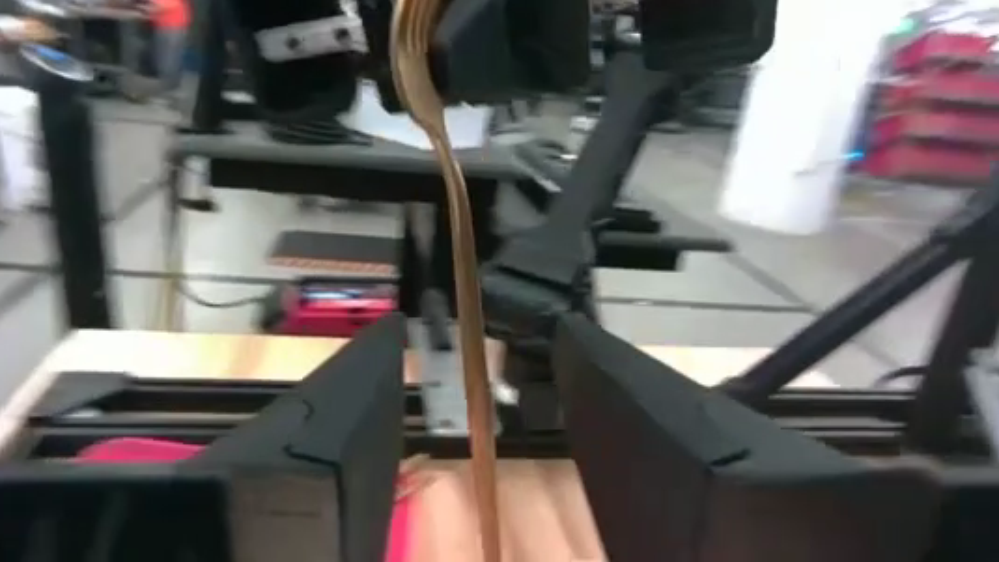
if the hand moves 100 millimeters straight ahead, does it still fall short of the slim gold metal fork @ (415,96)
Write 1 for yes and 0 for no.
0
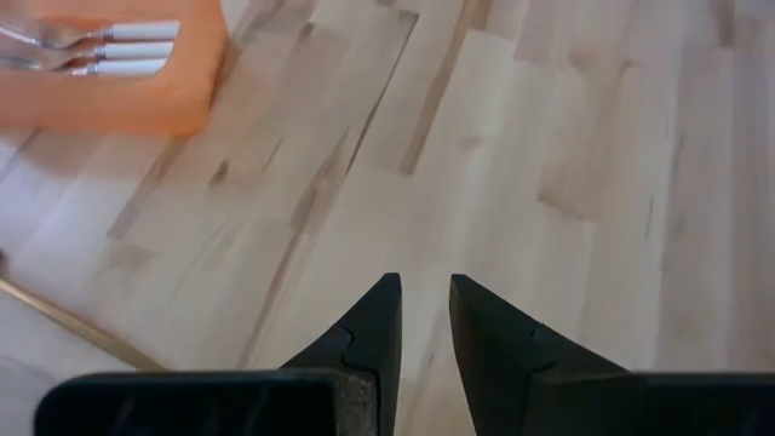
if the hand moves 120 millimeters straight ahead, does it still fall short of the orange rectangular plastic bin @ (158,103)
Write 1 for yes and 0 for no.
1
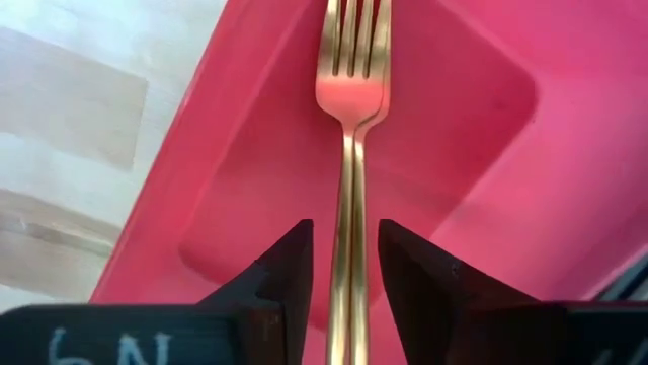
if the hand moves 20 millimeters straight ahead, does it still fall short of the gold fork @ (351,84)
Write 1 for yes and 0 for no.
1
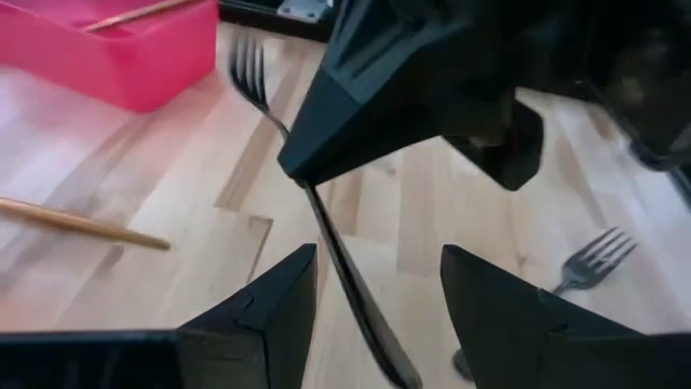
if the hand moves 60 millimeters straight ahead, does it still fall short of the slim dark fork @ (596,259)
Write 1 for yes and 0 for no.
1
